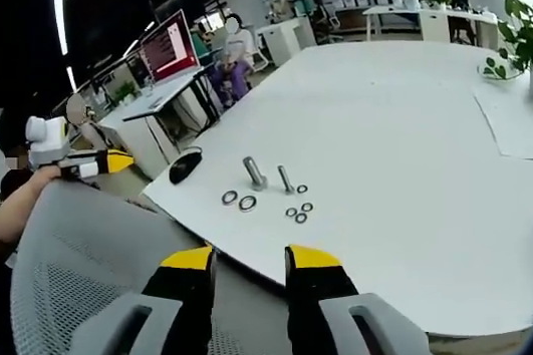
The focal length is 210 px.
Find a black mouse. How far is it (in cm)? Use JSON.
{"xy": [186, 162], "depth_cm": 54.9}
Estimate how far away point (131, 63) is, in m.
4.295
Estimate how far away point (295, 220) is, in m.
0.308
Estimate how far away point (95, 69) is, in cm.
412.1
